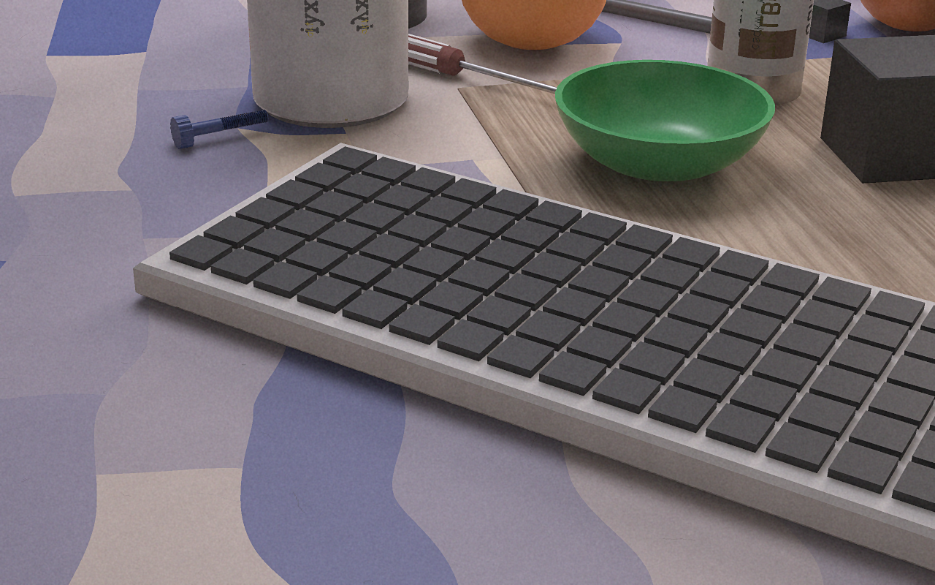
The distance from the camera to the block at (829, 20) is 784 millimeters.
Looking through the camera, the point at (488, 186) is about 589 millimeters away.
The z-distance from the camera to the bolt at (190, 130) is 651 millimeters.
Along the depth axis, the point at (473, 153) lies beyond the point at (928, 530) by 249 millimeters.
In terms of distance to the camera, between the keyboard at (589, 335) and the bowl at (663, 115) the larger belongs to the bowl.
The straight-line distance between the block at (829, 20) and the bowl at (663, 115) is 162 millimeters.
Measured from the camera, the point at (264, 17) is 663 millimeters away.
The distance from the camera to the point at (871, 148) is 628 millimeters.
